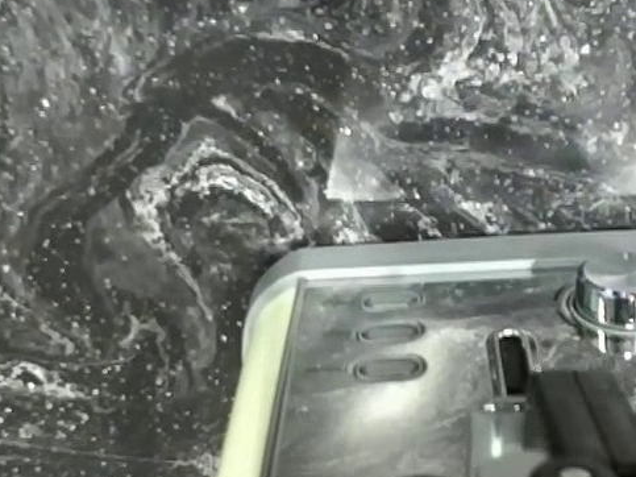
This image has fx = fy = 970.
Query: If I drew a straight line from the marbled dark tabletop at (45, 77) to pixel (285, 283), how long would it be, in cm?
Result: Approximately 9.4 cm.
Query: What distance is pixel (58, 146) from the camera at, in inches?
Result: It's roughly 12.0 in from the lens.
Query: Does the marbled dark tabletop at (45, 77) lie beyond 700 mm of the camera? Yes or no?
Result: No.
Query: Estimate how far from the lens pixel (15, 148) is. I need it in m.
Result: Around 0.308 m.
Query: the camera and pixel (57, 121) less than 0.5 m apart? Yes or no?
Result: Yes.
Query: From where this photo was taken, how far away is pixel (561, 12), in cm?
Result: The camera is 28.0 cm from pixel (561, 12).
